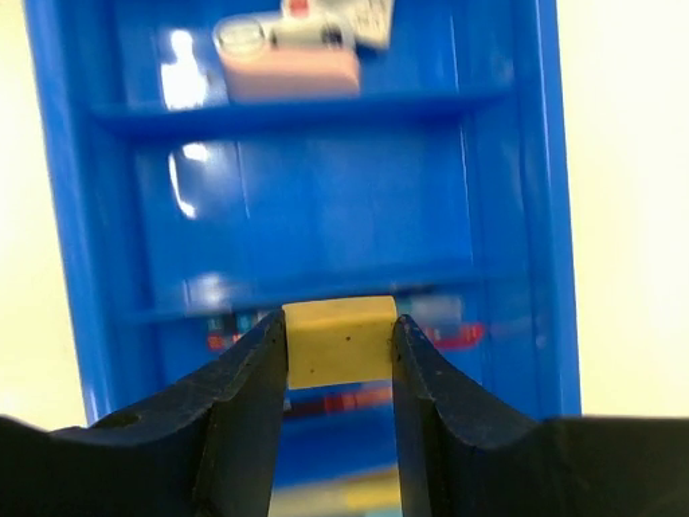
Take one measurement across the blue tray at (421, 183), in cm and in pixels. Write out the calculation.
True span ≈ 19.8 cm
Edges: (52, 180), (566, 176)
Span in pixels = √((566 − 52)² + (180 − 176)²) = 514 px
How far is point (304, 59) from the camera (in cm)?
23.5
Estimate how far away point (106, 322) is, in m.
0.190
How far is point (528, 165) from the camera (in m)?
0.234
